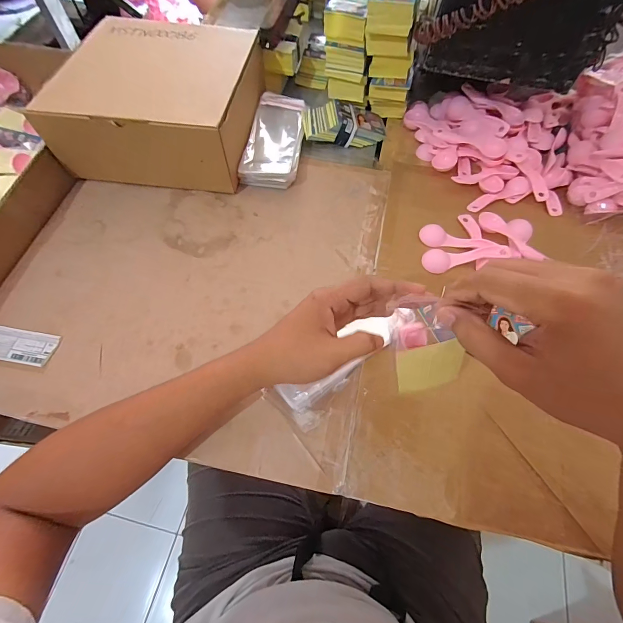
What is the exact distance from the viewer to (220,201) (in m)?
0.490

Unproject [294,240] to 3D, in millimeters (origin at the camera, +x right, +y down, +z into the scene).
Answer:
(-23, -98, 465)

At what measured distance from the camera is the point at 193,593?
0.463m

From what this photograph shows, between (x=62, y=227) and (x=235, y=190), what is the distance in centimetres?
24.5

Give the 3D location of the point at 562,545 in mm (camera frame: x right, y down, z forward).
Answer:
(246, 230, 321)

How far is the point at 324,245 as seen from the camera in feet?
1.508

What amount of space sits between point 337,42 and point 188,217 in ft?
1.125

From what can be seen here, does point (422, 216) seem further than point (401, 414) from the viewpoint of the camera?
Yes

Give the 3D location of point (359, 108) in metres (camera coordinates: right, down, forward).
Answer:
(0.082, -0.346, 0.573)

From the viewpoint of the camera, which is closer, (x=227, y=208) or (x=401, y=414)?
(x=401, y=414)

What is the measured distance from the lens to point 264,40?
531 millimetres

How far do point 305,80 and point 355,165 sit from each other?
236 millimetres

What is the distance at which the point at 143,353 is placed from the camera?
0.390 m

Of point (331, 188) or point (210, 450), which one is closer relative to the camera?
point (210, 450)

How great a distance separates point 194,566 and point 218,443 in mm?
285

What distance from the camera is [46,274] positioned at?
425 millimetres

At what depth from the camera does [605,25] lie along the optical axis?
0.393 meters

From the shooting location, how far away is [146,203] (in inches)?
19.22

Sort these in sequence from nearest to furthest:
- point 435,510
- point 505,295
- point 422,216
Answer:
point 505,295 < point 435,510 < point 422,216

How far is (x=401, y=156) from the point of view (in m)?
0.552

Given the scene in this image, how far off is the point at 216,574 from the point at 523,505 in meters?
0.417

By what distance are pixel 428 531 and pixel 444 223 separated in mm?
470

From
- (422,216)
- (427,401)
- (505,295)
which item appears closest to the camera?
(505,295)
